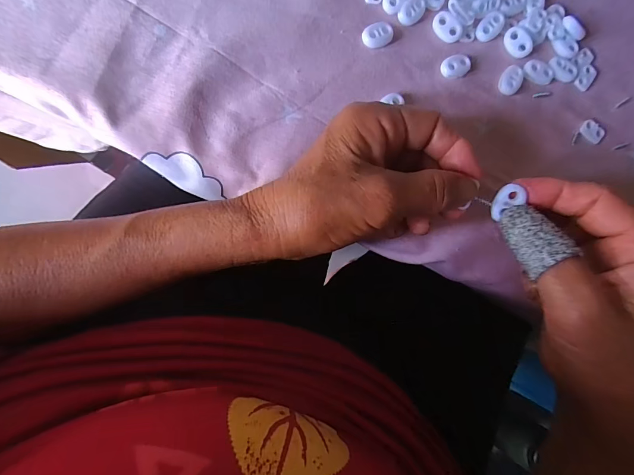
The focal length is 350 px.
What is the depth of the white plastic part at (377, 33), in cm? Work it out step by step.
Edges: (361, 35), (393, 35)
True size ≈ 2.2 cm
Apparent size = 393 − 361 = 32 px
Depth = focal length × true size / apparent size = 350 × 2.2 / 32 = 24.1 cm
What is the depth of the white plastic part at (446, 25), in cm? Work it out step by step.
Edges: (436, 14), (458, 40)
True size ≈ 2.4 cm
Apparent size = √((458 − 436)² + (40 − 14)²) = 34 px
Depth = focal length × true size / apparent size = 350 × 2.4 / 34 = 24.7 cm
